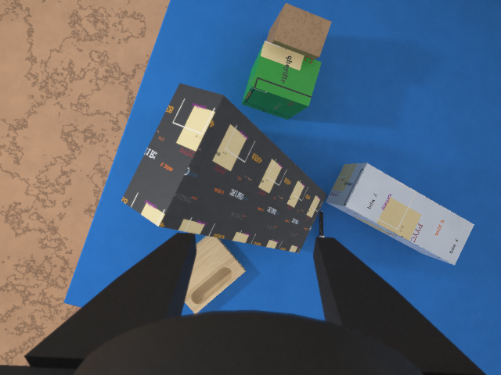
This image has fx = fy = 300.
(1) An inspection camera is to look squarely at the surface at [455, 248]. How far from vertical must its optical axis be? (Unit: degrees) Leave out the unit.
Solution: 0
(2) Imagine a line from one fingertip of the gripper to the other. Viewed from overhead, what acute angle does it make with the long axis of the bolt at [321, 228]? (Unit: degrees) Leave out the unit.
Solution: 87
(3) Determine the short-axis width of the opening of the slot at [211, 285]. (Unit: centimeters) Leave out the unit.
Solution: 1.8
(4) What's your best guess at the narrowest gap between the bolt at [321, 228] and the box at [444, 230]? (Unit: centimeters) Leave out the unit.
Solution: 1.2
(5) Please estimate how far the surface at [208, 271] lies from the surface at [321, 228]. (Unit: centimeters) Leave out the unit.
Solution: 15.5
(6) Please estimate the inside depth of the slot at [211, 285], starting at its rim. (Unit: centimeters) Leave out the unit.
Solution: 1.1
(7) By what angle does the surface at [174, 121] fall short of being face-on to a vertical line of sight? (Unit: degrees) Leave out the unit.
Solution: 41
